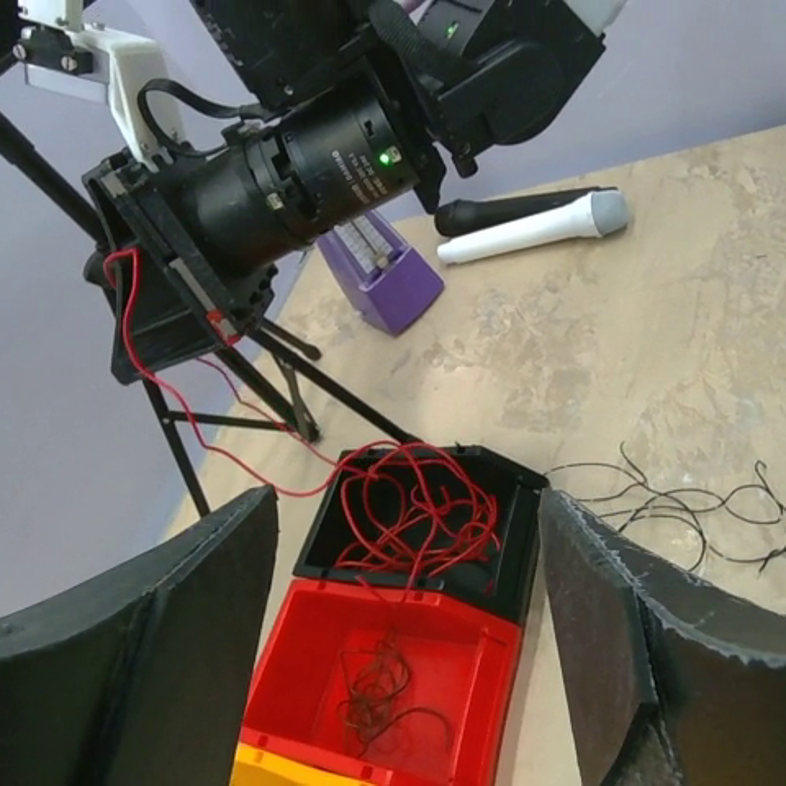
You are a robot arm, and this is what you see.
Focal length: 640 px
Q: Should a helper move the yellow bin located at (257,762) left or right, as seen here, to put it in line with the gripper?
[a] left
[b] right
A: [b]
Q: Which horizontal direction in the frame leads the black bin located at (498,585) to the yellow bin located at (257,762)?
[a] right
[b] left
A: [b]
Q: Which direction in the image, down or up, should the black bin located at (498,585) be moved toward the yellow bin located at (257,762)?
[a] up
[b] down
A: [b]
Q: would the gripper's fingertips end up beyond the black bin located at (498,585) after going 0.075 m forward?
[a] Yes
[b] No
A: [b]
